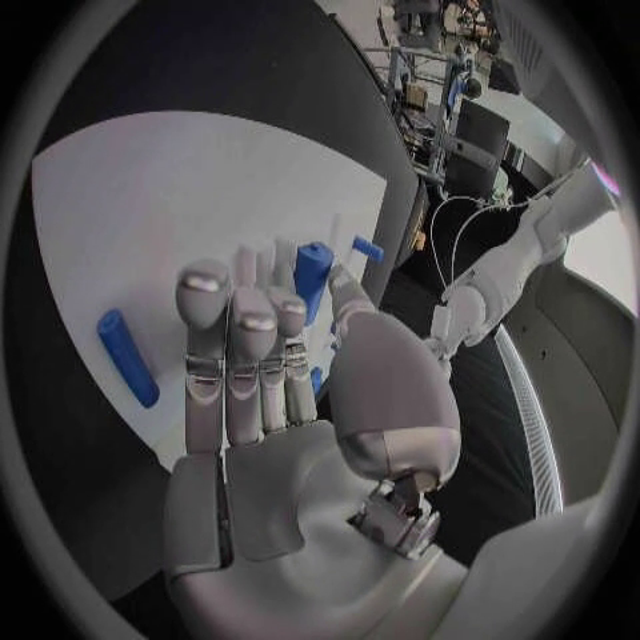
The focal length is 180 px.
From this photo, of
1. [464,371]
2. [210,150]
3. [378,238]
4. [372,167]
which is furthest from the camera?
[464,371]

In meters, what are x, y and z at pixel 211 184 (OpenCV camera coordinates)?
(-0.056, -0.058, 0.077)

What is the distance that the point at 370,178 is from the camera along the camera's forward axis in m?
0.210

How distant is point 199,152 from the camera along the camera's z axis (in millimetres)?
64

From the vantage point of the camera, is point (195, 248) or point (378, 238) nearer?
point (195, 248)

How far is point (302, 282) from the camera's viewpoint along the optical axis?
0.145 m

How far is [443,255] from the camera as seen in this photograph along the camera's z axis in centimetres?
214.2

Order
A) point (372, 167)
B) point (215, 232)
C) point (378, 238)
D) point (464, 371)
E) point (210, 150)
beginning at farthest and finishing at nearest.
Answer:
point (464, 371), point (378, 238), point (372, 167), point (215, 232), point (210, 150)

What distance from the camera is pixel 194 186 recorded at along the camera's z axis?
0.070m

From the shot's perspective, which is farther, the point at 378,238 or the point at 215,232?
the point at 378,238

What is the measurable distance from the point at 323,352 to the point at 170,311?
0.278 metres

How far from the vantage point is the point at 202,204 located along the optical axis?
78mm

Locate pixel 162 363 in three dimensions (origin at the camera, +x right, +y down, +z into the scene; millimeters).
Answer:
(-102, 24, 92)

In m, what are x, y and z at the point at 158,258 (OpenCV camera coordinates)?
(-0.081, -0.026, 0.070)

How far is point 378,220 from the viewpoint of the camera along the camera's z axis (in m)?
0.299

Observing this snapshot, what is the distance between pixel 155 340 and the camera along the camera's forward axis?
8.3cm

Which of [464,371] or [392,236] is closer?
[392,236]

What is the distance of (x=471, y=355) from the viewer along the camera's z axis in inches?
57.13

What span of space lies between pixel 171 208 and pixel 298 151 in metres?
0.092

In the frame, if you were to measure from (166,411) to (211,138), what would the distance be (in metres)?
0.153

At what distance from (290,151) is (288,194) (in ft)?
0.084

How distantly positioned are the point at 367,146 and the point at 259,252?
0.176m

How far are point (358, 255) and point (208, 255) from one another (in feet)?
0.766
